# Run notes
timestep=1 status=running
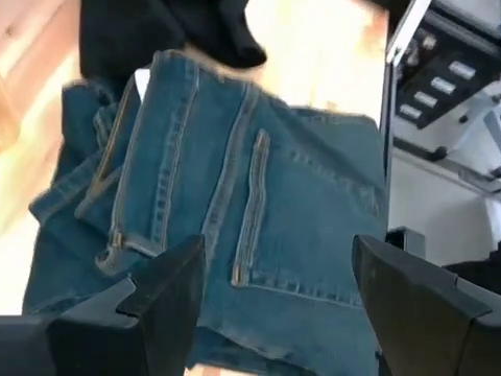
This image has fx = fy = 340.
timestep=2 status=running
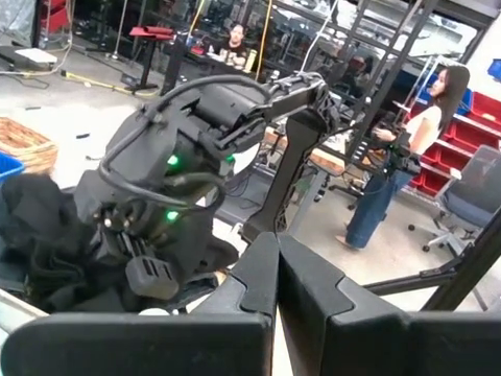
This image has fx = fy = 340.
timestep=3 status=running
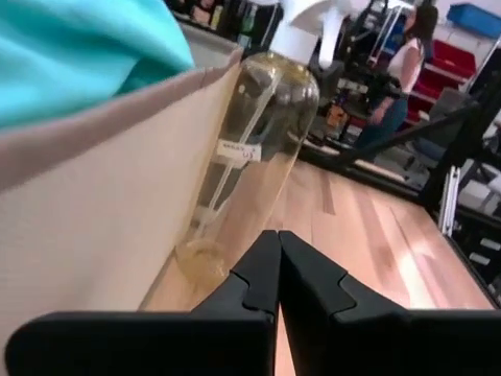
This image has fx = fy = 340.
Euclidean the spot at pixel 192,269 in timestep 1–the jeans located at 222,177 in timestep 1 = 0.214 m
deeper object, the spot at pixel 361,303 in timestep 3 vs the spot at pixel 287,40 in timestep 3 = the spot at pixel 287,40 in timestep 3
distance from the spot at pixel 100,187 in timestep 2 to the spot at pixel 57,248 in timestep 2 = 0.082 m
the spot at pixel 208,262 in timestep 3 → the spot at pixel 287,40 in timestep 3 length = 0.209 m
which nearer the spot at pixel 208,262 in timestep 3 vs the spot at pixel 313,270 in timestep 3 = the spot at pixel 313,270 in timestep 3
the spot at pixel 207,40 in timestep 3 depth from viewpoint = 0.283 m
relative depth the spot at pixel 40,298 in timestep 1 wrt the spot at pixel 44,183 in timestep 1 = -0.062 m
